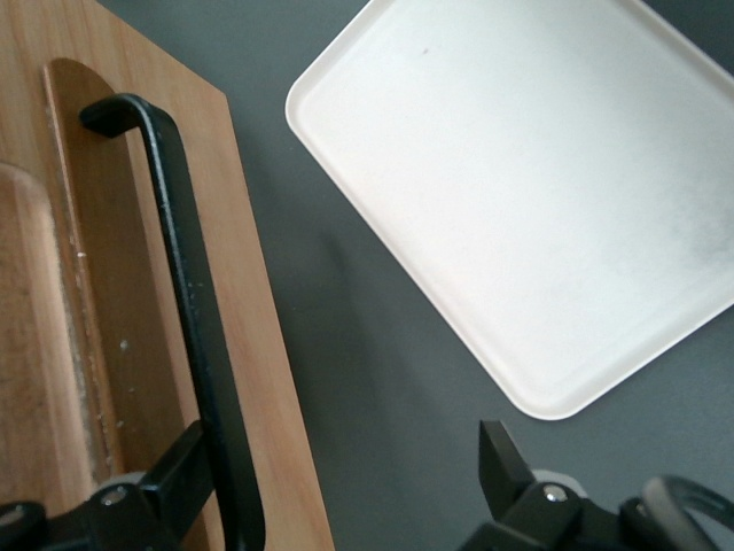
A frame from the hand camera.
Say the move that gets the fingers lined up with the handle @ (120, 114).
Left: 3.3 inches; up: 4.4 inches

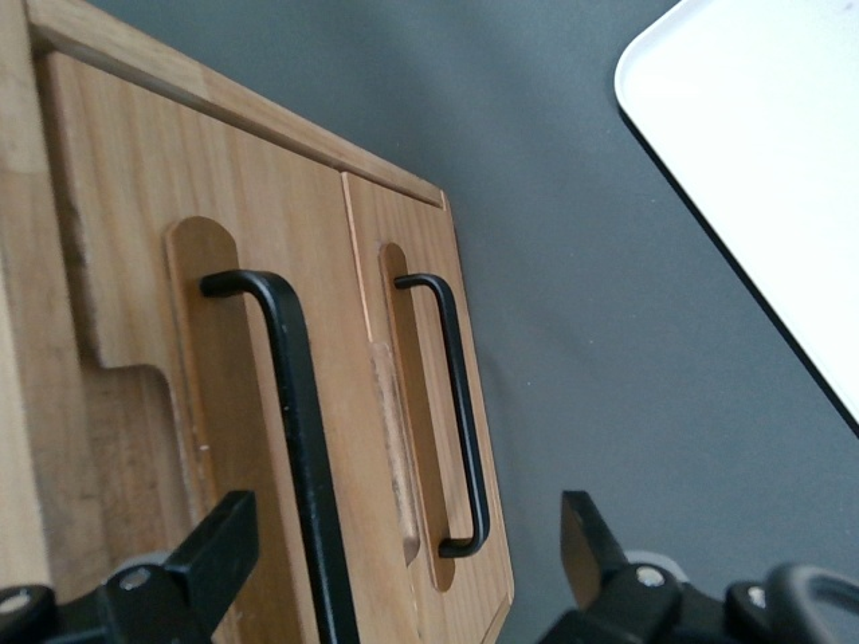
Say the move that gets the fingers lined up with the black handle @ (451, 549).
Right: 0.7 inches; down: 3.9 inches

